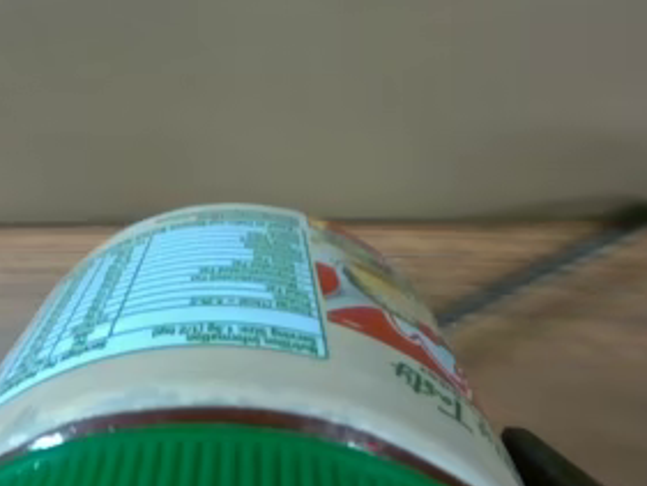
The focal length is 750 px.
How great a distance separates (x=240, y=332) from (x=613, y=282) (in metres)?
0.198

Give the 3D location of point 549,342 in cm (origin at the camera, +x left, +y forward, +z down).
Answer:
(-6.9, 24.4, 3.0)

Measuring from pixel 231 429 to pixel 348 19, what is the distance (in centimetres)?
15.0

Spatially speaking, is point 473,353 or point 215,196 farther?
point 215,196

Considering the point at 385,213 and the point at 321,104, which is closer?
the point at 321,104

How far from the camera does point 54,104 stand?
23.2 cm

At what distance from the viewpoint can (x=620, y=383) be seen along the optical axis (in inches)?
9.24

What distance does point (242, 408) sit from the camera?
6.9 centimetres

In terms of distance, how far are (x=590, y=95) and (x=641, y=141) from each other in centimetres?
2.7

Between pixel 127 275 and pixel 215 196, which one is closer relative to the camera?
pixel 127 275

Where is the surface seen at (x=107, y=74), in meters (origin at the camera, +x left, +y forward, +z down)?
(0.066, 0.219, -0.051)

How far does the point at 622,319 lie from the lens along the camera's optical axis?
9.61 inches

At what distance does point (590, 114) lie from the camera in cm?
22.1

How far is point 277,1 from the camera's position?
0.191 metres

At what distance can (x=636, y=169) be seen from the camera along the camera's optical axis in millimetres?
241

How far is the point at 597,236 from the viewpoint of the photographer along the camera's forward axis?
26.0 cm

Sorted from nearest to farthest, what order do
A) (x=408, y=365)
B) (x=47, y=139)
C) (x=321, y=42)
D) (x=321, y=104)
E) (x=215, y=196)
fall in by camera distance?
(x=408, y=365) < (x=321, y=42) < (x=321, y=104) < (x=47, y=139) < (x=215, y=196)

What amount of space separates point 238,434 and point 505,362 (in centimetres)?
18.7

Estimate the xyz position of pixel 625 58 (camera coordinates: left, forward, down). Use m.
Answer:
(-0.078, 0.202, -0.048)

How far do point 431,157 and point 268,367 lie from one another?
0.584 ft

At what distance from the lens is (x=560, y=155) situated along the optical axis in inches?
9.38

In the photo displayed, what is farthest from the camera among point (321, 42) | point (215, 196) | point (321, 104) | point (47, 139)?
point (215, 196)

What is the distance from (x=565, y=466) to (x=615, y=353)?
16.5 centimetres
